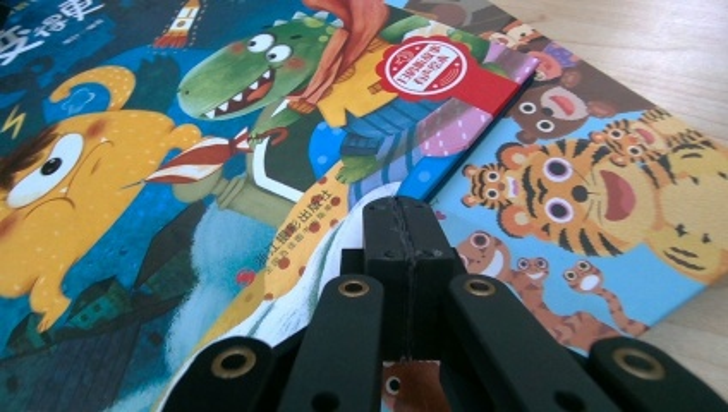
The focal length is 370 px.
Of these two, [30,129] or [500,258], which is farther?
[30,129]

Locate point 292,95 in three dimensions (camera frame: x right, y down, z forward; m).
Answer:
(-0.026, -0.041, 0.139)

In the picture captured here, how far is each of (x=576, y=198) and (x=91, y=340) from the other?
0.138 m

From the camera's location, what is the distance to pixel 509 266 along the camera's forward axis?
0.106 meters

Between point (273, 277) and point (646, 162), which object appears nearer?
point (273, 277)

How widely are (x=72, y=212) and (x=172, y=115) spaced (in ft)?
0.163

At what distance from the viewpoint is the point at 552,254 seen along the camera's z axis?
0.106m

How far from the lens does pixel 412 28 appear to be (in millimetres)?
160

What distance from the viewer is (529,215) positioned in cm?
11.3

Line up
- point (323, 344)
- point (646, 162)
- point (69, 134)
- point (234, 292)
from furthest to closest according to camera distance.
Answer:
point (69, 134), point (646, 162), point (234, 292), point (323, 344)

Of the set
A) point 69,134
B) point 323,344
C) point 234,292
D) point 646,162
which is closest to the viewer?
point 323,344

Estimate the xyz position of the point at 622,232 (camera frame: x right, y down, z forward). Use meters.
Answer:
(0.074, 0.008, 0.106)

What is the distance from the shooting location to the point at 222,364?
0.171 feet

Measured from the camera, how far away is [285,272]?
0.306 feet

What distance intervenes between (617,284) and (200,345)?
10.8cm

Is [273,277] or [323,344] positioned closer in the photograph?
[323,344]

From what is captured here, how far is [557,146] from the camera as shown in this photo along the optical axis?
12.4 centimetres

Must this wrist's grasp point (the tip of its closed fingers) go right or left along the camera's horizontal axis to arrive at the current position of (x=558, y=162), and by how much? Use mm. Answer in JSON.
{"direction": "right", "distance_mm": 55}

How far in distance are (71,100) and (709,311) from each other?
0.253 m

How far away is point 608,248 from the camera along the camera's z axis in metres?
0.105

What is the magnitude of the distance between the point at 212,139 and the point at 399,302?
9.3 cm

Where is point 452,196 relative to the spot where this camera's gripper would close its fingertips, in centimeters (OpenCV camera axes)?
(2.0, -0.9, 0.8)

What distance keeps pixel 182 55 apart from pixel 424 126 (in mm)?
119

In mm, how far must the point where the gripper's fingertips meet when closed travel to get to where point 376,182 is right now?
16

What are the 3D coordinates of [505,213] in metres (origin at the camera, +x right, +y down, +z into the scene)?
(0.044, 0.002, 0.115)

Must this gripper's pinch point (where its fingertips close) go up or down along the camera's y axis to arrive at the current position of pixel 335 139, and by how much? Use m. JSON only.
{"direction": "up", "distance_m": 0.027}

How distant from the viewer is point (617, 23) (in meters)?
0.181
